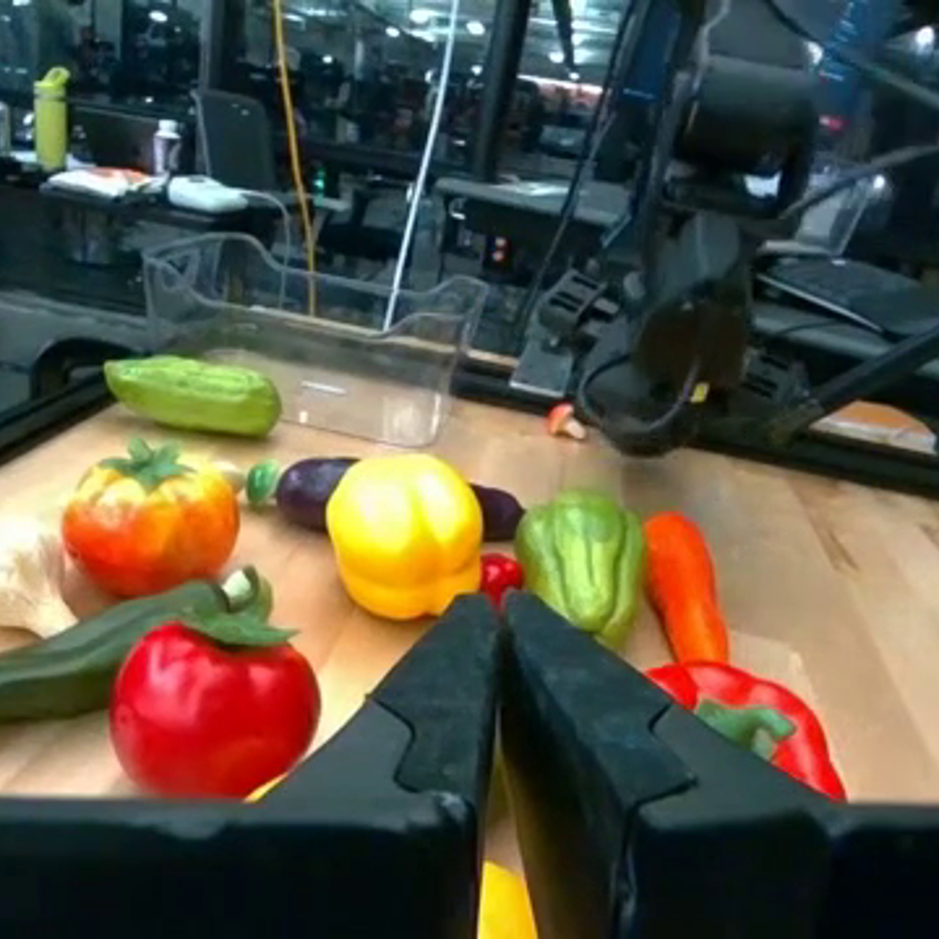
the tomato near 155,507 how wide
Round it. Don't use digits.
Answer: Eight centimetres.
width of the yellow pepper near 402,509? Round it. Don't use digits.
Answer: Seven centimetres.
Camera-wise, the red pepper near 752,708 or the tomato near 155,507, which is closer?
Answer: The red pepper.
